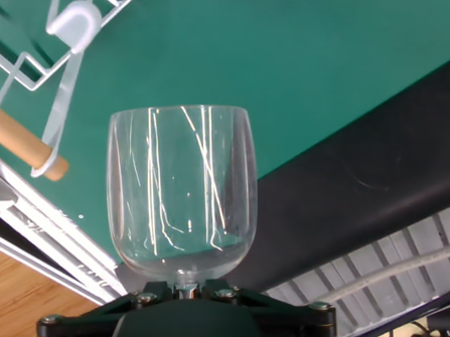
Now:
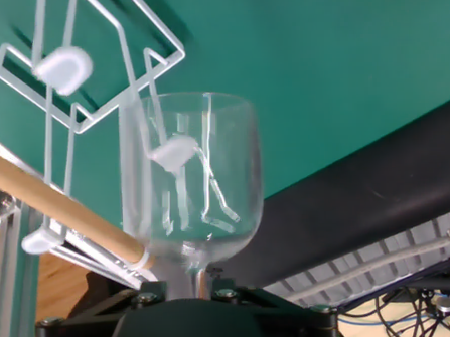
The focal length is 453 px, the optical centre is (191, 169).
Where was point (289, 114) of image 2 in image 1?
[258, 81]
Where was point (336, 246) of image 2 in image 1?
[325, 249]
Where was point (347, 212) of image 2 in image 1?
[334, 206]
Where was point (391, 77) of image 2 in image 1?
[368, 40]
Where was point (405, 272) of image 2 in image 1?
[416, 299]
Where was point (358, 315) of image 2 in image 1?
out of view
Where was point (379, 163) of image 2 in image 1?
[365, 146]
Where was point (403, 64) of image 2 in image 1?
[379, 24]
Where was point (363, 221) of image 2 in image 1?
[353, 217]
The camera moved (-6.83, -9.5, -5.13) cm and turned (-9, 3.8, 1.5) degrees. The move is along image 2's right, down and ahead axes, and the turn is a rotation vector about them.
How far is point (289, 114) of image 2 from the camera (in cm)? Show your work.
In image 1: (258, 81)
Lens distortion: small
Corrected for the turn = (258, 81) rotated by (9, -3.8, -1.5) degrees = (226, 4)
Disparity in y = 4 − 114 = -110 px
Pixels from centre = 4 − 169 = -165 px
Depth = (focal length × move down − pixels from centre × move ahead) / disparity = (453 × (-9.5) − (-165) × (-5.13)) / (-110) = (-4303.5 − 846.45) / (-110) = -5149.95 / (-110) = 46.8 cm
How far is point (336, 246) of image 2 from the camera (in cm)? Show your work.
In image 1: (325, 249)
Lens distortion: small
Corrected for the turn = (325, 249) rotated by (9, -3.8, -1.5) degrees = (292, 173)
Disparity in y = 173 − 246 = -73 px
Pixels from centre = 173 − 169 = 4 px
Depth = (focal length × move down − pixels from centre × move ahead) / disparity = (453 × (-9.5) − 4 × (-5.13)) / (-73) = (-4303.5 − (-20.52)) / (-73) = -4282.98 / (-73) = 58.7 cm
